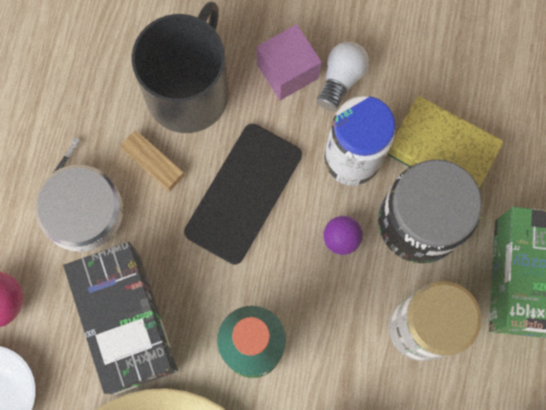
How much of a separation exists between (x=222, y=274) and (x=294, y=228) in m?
0.089

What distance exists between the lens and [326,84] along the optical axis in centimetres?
92.4

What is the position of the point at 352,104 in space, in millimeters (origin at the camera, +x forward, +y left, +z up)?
(815, -74, 93)

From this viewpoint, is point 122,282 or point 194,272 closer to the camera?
point 122,282

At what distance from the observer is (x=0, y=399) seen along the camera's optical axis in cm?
87.2

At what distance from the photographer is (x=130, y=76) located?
3.116 ft

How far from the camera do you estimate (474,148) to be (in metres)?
0.908

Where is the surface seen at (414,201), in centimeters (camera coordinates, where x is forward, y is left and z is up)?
(82.1, -13.2, 0.4)

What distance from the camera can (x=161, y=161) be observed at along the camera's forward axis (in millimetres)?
913

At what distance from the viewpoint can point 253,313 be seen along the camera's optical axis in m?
0.759

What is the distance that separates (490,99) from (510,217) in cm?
15.6

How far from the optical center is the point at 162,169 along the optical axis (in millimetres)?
911

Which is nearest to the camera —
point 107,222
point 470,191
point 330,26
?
point 470,191

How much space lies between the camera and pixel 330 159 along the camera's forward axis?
34.69 inches

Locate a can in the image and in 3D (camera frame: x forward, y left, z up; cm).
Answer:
[435,322], at (77.6, -14.3, -10.3)

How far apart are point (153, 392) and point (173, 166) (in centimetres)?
22.9

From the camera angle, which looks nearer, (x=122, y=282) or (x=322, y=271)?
(x=122, y=282)

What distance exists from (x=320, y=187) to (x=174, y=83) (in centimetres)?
19.3

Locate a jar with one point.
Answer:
(359,140)
